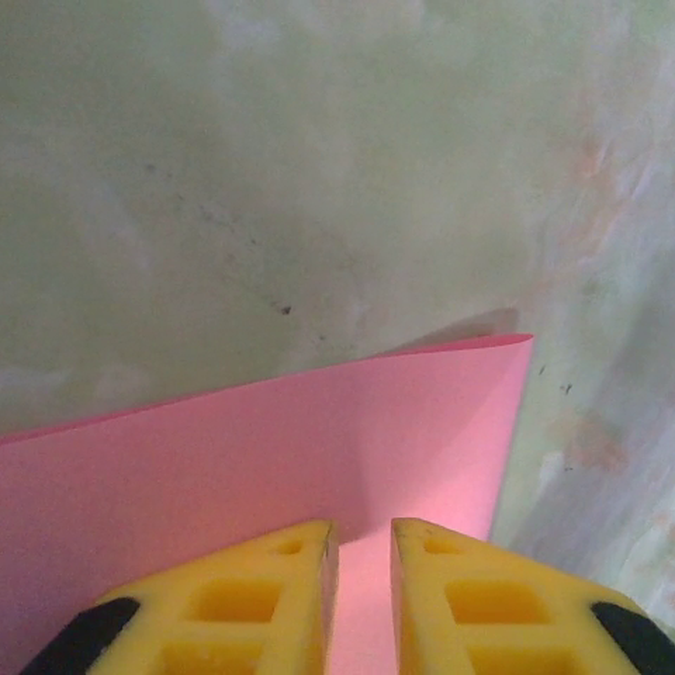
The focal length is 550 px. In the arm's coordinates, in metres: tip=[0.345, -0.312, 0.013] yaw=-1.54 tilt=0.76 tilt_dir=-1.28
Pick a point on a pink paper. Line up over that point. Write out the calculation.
Pink paper: at (27, 526)
Where the gripper would land: (360, 509)
Error right in the picture ≈ -0.048 m
Error up in the picture ≈ 0.020 m, after correcting for the viewing angle (in raw pixels, the point is below the landing spot)
Picture right, in the arm's axes = (cos(yaw), sin(yaw)) = (cos(-1.54), sin(-1.54)) = (0.031, -1.000)
Picture up, in the arm's axes = (-sin(yaw), cos(yaw)) = (1.000, 0.031)
Move = error right · picture right + error up · picture up = -0.048 · (0.031, -1.000) + 0.020 · (1.000, 0.031) = (0.019, 0.049) m
New position = tip + move = (0.345, -0.312) + (0.019, 0.049) = (0.364, -0.263) m
Distance to move = √(0.019² + 0.049²) = 0.053 m
Already lined up (within 0.02 m)? 0.053 ≥ 0.02, so no
